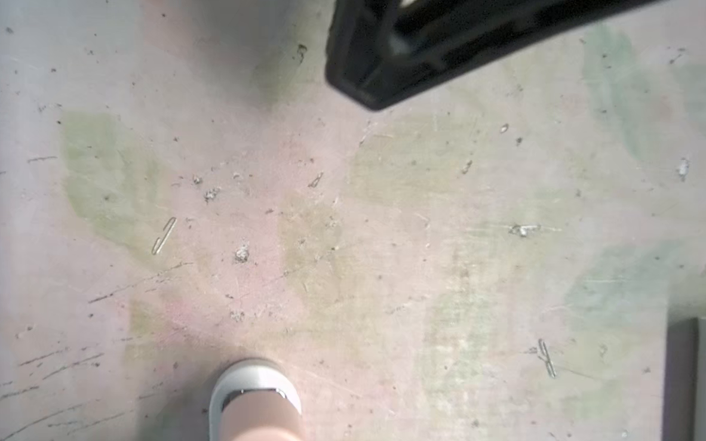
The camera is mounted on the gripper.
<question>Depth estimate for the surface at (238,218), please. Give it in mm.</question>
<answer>Roughly 121 mm from the viewpoint.</answer>
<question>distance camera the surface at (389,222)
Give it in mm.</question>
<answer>Close to 135 mm.</answer>
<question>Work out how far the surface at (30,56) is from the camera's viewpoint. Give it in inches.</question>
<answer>The camera is 4.2 in from the surface at (30,56).</answer>
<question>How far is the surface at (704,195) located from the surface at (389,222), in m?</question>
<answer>That's roughly 0.108 m.</answer>
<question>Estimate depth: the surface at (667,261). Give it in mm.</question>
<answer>It's 161 mm away.</answer>
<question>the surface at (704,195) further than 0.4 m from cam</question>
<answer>No.</answer>
